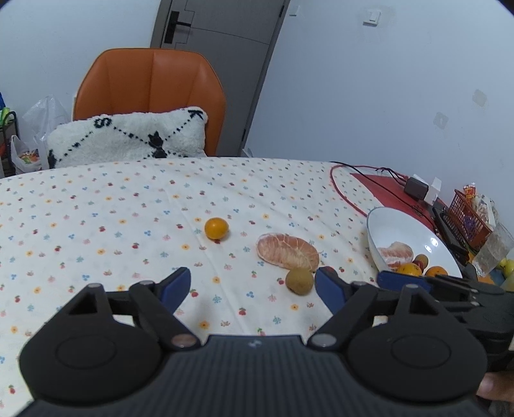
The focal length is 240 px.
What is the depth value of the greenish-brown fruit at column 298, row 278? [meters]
About 0.223 meters.
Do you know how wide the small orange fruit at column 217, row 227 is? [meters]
About 0.026 meters.
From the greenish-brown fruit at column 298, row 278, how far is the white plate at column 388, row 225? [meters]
About 0.220 meters.
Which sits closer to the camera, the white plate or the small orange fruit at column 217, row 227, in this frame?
The small orange fruit.
